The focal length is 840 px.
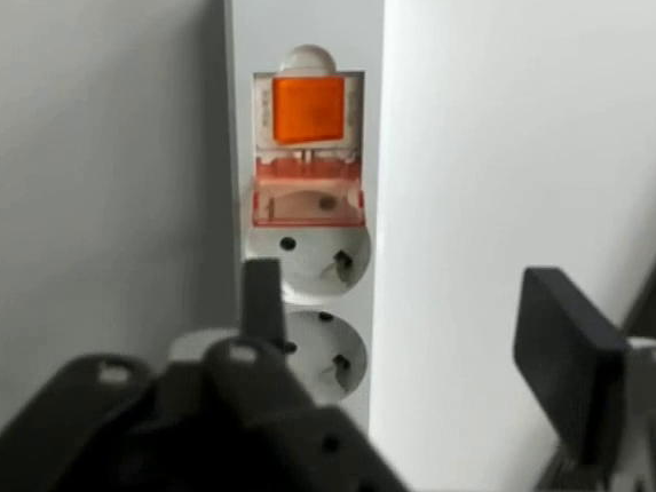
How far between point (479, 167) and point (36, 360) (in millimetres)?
188

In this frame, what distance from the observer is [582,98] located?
0.957 feet

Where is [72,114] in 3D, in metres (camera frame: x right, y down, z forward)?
(-0.089, -0.046, 0.286)

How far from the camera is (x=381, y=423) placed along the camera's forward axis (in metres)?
0.351

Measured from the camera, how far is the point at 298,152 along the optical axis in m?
0.259

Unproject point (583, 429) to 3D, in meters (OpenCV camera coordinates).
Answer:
(0.041, 0.030, 0.143)

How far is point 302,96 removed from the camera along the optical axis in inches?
9.87

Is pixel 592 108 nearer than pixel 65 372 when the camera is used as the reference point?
No

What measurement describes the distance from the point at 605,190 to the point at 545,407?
166 mm

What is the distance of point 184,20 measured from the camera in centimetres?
27.3

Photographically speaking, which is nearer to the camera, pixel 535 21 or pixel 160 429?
pixel 160 429

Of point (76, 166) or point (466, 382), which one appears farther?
point (466, 382)

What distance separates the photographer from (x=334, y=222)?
0.262 m

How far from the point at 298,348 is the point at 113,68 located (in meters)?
0.114

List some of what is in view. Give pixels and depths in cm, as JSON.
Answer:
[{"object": "hinged translucent red cover", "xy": [309, 200], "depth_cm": 26.1}, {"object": "orange rocker switch", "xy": [309, 109], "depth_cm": 25.2}]

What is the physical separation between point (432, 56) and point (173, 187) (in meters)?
0.101

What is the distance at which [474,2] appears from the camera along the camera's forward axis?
27.5 cm

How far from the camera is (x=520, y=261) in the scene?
0.319 m
